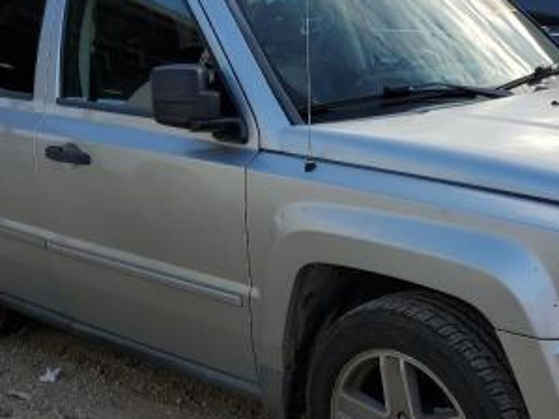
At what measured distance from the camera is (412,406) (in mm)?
2848

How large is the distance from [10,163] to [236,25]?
1430mm

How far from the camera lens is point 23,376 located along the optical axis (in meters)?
4.81

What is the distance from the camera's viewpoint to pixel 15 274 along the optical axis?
4577 mm

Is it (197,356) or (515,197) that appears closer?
(515,197)

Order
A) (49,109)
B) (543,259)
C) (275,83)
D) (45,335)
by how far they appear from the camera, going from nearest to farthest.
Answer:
1. (543,259)
2. (275,83)
3. (49,109)
4. (45,335)

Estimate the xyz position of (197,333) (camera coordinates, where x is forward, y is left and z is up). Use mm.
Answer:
(3569, 286, -437)

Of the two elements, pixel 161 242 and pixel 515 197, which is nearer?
pixel 515 197

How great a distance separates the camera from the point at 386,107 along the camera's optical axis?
10.8ft

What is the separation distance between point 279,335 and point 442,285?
733mm

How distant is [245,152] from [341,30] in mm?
607

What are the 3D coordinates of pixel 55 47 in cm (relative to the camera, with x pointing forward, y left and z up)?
(417, 89, 65)

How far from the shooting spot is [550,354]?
7.84ft

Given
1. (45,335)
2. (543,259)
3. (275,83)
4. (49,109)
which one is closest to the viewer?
(543,259)

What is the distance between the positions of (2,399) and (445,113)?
98.5 inches

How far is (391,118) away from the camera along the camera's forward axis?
315cm

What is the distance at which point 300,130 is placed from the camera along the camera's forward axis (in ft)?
10.3

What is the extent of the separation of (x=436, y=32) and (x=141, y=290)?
1.44 metres

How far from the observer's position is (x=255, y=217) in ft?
10.5

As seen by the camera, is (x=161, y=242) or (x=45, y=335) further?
(x=45, y=335)

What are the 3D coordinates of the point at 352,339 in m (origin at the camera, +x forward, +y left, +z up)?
(2.91, -0.21, -0.38)

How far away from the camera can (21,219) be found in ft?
14.4

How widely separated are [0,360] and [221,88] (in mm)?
2339
